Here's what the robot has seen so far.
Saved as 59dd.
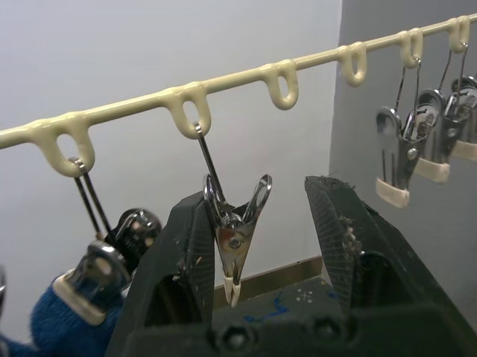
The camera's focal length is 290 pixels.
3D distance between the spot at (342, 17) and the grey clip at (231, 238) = 87.1 centimeters
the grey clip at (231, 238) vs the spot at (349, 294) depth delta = 3.2 centimeters
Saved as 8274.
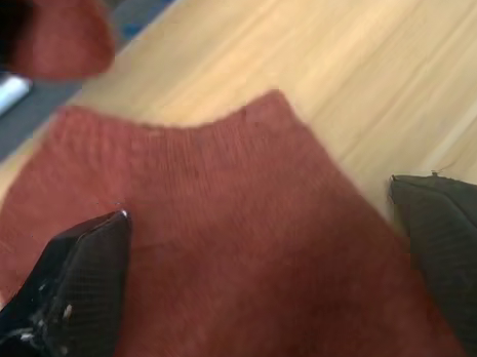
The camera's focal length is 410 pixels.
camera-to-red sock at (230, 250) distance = 10.3 centimeters
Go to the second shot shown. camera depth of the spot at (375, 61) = 12.8 centimeters
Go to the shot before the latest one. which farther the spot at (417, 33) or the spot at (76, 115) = The spot at (417, 33)
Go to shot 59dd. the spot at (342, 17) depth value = 79.1 centimeters
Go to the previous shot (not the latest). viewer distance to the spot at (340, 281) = 7.4 centimeters
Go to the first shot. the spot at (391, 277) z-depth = 6.4 centimeters
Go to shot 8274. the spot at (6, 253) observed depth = 10.9 centimeters
